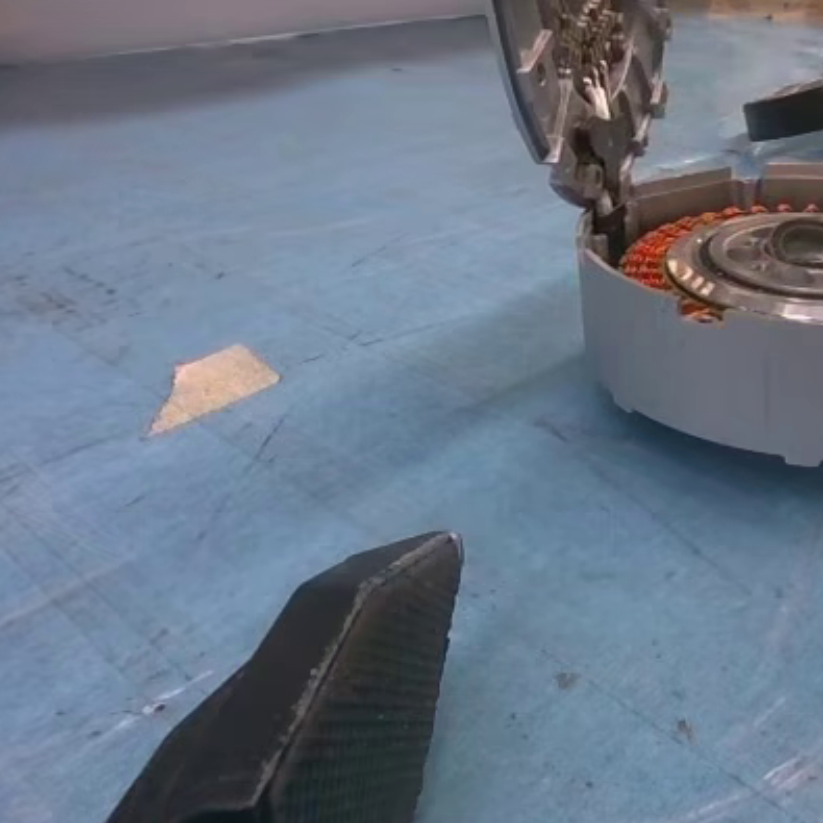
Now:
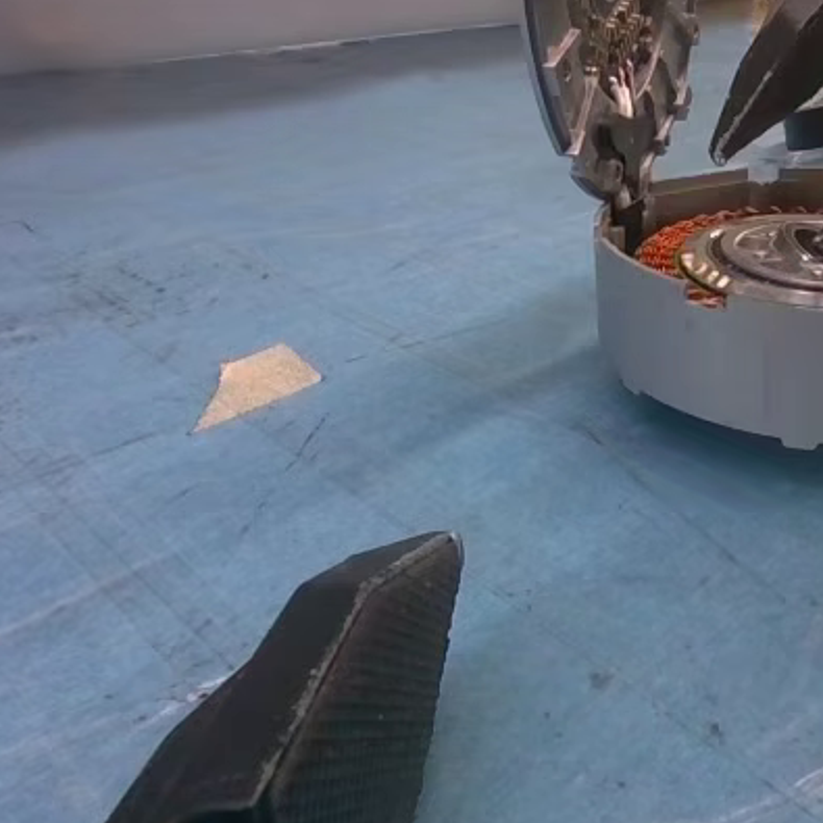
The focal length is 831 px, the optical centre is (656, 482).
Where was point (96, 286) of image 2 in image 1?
[44, 288]
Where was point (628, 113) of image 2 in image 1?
moved
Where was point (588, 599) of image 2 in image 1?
[553, 597]
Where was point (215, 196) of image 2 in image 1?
[167, 194]
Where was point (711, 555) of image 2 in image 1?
[677, 550]
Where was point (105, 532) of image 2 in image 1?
[56, 542]
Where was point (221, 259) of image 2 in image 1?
[175, 259]
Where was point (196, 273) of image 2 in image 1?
[149, 274]
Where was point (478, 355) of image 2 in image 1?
[439, 352]
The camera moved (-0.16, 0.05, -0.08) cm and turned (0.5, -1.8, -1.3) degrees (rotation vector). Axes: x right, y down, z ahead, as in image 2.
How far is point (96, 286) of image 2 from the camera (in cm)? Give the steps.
Same point in image 1: (44, 288)
Lens distortion: too large to triangulate
Estimated depth: about 23.9 cm
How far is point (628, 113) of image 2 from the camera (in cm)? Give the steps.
Same point in image 1: it moved, so can't triangulate
Estimated depth: about 15.2 cm
